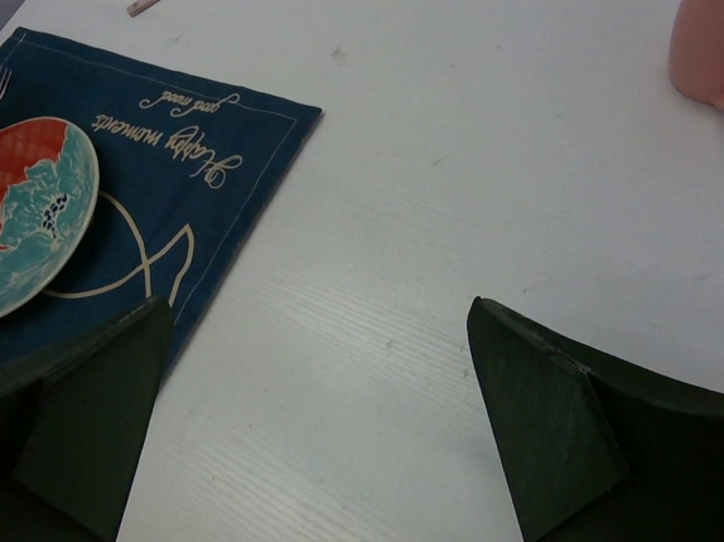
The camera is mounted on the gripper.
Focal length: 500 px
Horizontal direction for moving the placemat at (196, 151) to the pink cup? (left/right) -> right
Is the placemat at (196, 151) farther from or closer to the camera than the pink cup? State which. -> farther
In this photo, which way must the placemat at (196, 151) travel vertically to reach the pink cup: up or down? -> up
